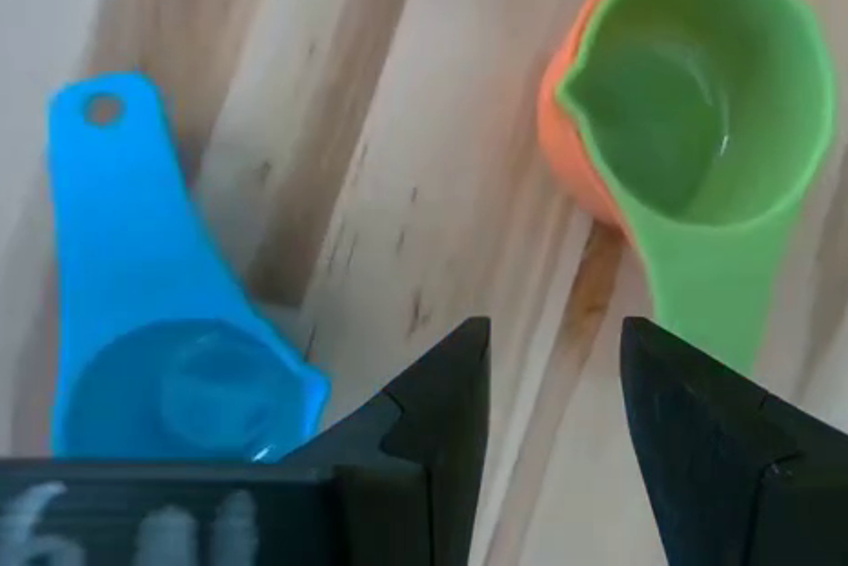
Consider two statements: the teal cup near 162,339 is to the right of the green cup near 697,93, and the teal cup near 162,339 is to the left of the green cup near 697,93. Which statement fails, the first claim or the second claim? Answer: The first claim.
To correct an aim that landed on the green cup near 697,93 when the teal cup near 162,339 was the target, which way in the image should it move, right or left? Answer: Left.
